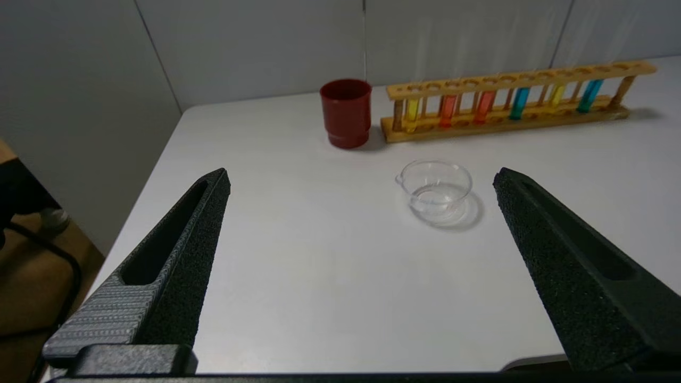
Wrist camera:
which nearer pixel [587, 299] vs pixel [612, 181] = pixel [587, 299]
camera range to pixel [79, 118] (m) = 0.753
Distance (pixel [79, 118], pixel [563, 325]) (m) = 0.936
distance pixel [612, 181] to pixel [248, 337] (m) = 0.500
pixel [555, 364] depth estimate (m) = 0.296
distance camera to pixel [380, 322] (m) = 0.336
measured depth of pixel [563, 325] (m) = 0.085
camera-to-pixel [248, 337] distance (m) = 0.336
